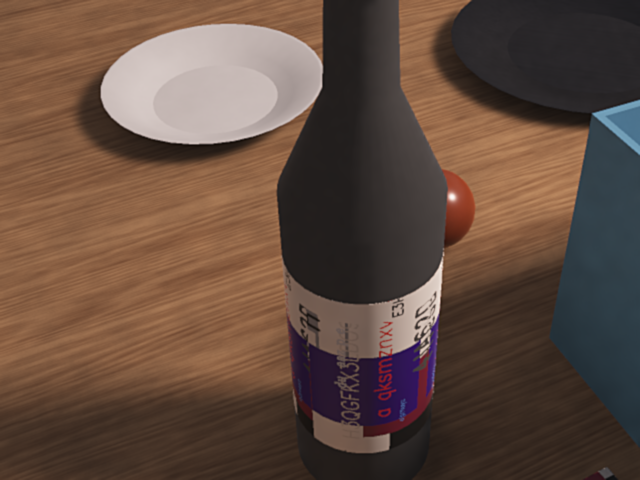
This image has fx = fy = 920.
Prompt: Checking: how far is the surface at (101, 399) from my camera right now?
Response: Approximately 563 mm.

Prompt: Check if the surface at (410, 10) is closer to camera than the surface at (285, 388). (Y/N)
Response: N.

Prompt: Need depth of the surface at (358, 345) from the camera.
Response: Approximately 424 mm.

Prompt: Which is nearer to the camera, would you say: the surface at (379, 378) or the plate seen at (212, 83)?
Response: The surface at (379, 378).

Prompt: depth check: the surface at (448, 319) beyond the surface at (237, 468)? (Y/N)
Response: Y.

